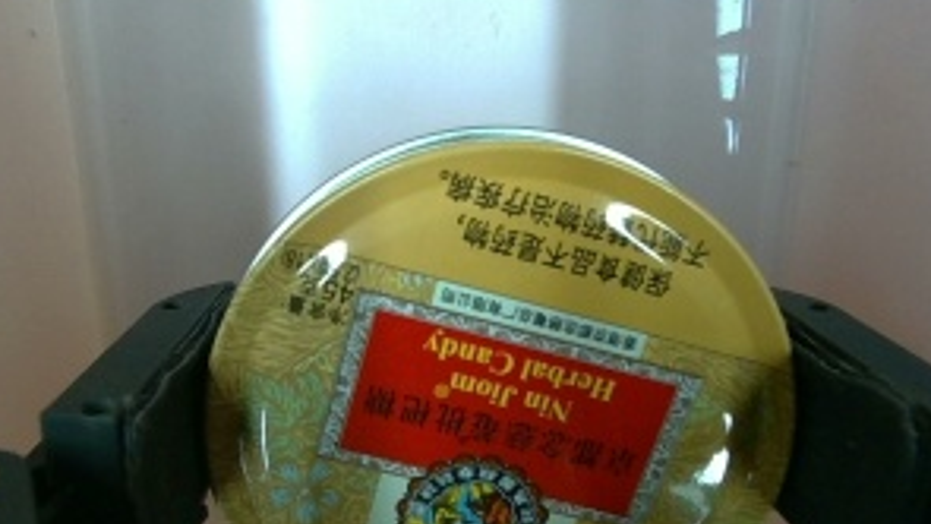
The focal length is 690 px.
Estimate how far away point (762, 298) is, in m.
0.067
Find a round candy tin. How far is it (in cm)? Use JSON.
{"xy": [503, 415], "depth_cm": 6.9}
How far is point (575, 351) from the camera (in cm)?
6.7
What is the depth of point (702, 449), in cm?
7.0
